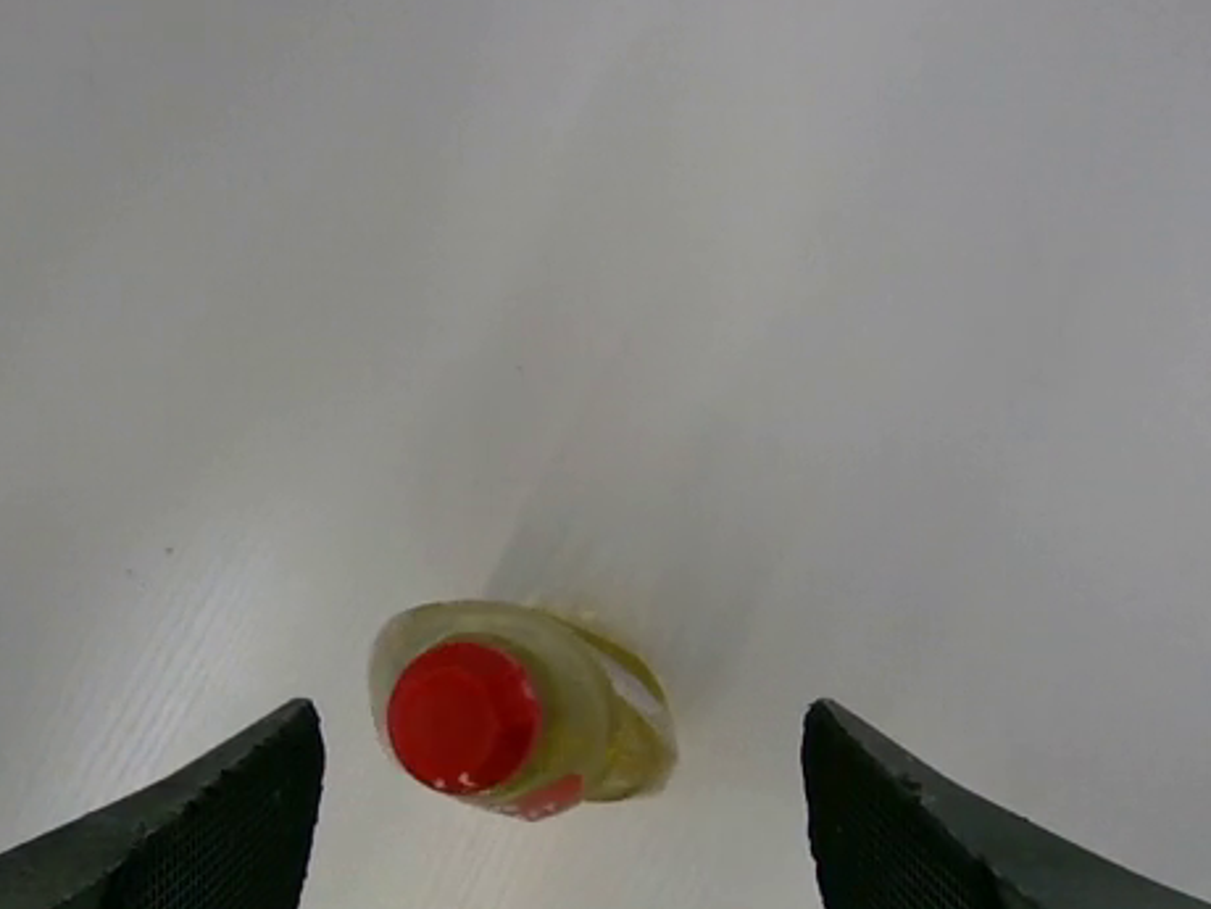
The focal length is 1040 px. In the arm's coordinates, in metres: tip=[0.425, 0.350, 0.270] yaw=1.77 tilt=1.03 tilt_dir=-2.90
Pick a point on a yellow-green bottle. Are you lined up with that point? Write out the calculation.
Yellow-green bottle: at (517, 712)
Spot straight below the gripper: (592, 727)
Offset right in the picture ≈ -0.013 m
Offset up in the picture ≈ 0.002 m
Picture right, in the arm's axes = (cos(yaw), sin(yaw)) = (cos(1.77), sin(1.77)) = (-0.198, 0.980)
Picture up, in the arm's axes = (-sin(yaw), cos(yaw)) = (-0.980, -0.198)
Move = offset right * picture right + offset up * picture up = -0.013 * (-0.198, 0.980) + 0.002 * (-0.980, -0.198) = (0.001, -0.013) m
Target = tip + move = (0.425, 0.350) + (0.001, -0.013) = (0.426, 0.337) m
Distance to move = sqrt(0.001^2 + (-0.013)^2) = 0.013 m
Lined up (within 0.02 m)? 0.013 < 0.02, so yes
